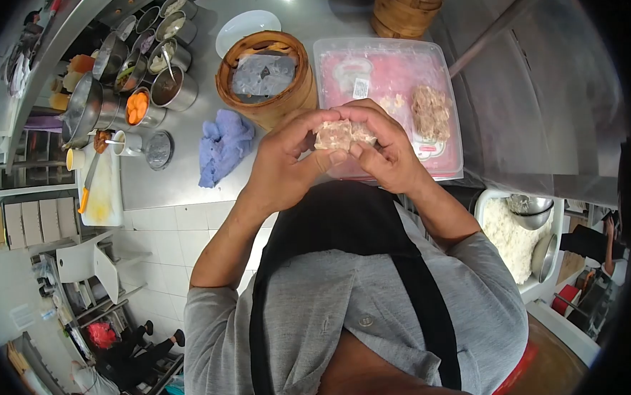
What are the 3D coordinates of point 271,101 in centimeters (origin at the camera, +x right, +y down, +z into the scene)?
(-5.8, -13.1, 27.6)

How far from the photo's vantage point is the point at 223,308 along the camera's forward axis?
249 millimetres

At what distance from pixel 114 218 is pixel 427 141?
3.183ft

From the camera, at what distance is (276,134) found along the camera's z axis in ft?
0.70

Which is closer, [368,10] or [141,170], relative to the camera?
[368,10]

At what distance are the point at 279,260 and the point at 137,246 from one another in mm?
1967

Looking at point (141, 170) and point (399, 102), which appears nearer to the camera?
point (399, 102)

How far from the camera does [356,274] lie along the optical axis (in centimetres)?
21.0

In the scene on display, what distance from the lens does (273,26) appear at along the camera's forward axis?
440 mm

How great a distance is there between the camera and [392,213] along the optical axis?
0.30m

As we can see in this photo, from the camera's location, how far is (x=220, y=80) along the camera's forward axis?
0.917ft

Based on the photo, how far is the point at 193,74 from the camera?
50.1cm

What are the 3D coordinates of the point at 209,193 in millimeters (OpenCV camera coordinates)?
(-273, -8, 524)

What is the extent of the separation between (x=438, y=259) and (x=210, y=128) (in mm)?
530

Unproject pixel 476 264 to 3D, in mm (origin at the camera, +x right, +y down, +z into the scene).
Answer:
(213, 87, 223)

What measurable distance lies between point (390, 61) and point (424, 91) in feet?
0.37

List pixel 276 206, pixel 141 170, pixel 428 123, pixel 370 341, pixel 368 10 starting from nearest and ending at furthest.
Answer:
pixel 370 341, pixel 276 206, pixel 428 123, pixel 368 10, pixel 141 170

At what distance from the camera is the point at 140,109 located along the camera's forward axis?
431 mm

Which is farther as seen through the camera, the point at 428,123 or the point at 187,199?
the point at 187,199

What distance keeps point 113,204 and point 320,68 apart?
0.78 m

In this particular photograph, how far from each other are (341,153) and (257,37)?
0.24 meters

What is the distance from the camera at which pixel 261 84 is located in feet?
0.97

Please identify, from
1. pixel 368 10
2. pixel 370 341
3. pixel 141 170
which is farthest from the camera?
pixel 141 170
